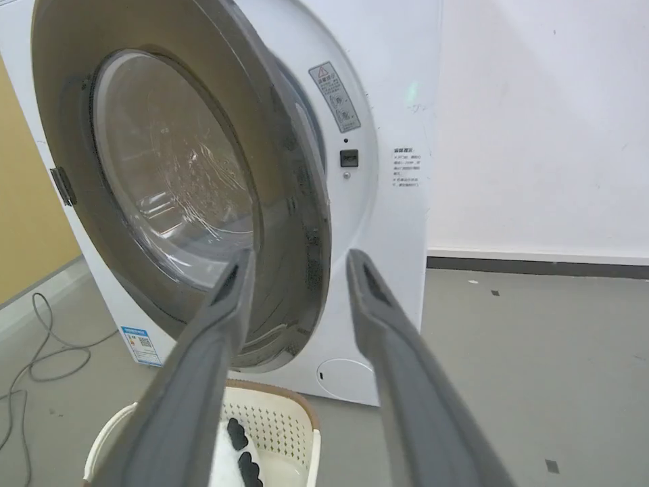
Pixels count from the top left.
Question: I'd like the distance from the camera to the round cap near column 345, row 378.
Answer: 0.603 meters

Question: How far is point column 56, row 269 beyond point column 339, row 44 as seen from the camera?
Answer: 0.705 meters

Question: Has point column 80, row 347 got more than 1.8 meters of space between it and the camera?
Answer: no

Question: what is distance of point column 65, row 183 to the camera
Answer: 0.477 meters

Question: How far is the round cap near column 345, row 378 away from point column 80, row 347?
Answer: 0.750 meters

